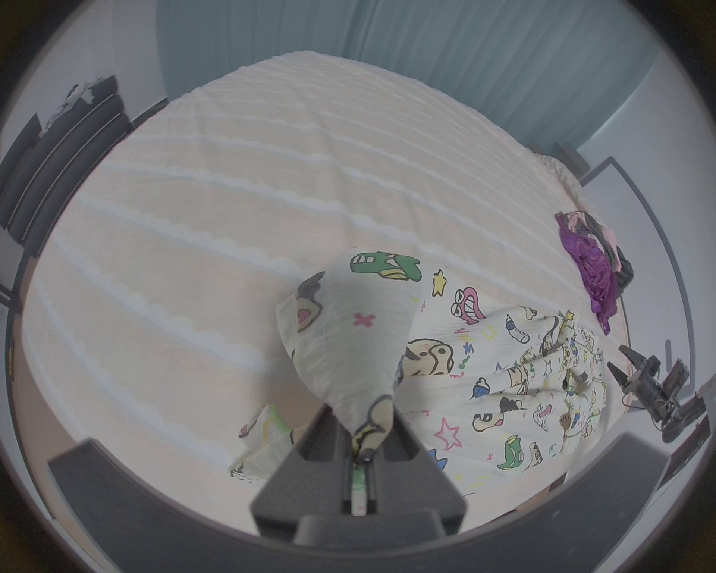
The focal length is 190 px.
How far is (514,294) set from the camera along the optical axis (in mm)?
218

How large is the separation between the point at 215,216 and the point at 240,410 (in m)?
0.168

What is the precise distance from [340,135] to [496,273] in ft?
0.974

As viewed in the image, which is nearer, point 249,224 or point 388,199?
point 249,224

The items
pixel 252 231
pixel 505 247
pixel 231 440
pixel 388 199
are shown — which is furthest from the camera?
pixel 505 247

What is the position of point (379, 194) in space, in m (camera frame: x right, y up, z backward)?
(0.025, 0.107, -0.212)

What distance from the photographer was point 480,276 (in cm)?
20.9

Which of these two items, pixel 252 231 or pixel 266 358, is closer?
pixel 266 358

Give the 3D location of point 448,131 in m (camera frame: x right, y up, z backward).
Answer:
(0.230, 0.396, -0.380)

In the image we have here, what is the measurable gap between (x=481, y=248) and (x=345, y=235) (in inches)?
7.22

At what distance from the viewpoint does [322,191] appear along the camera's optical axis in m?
0.192

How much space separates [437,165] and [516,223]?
0.186m

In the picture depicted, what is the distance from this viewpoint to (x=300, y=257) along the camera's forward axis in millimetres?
159

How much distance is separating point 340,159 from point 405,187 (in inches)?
3.62

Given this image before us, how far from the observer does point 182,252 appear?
13.2 cm

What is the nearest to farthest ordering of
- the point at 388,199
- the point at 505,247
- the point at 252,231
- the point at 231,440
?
the point at 231,440 → the point at 252,231 → the point at 388,199 → the point at 505,247

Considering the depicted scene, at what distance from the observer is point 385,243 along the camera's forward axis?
0.188m

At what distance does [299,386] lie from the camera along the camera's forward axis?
12.3 cm

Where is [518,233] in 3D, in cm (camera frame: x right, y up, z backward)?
(29.1, 9.6, -27.9)

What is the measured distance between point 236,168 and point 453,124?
1.955 ft

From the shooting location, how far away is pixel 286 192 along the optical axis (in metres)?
0.181

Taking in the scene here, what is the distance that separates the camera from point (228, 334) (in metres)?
0.123
